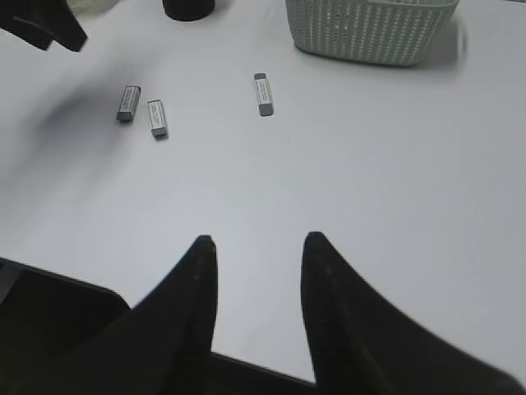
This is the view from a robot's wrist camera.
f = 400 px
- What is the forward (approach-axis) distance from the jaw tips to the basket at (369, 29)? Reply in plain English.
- Roughly 379 mm.
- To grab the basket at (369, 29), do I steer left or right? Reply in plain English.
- Easy: right.
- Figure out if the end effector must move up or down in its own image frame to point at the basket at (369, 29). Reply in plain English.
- I'd say up.
